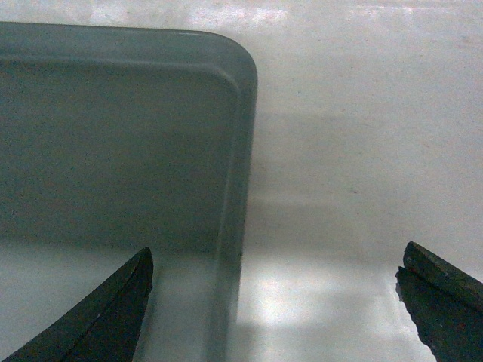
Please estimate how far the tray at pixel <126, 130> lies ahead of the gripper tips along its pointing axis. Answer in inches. 2.4 inches.
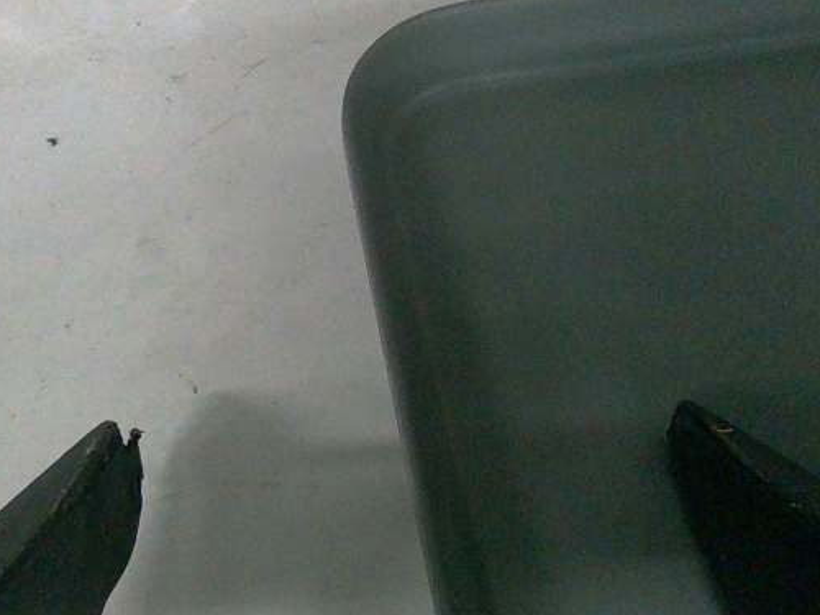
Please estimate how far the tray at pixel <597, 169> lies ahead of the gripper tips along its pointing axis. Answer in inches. 2.2 inches.
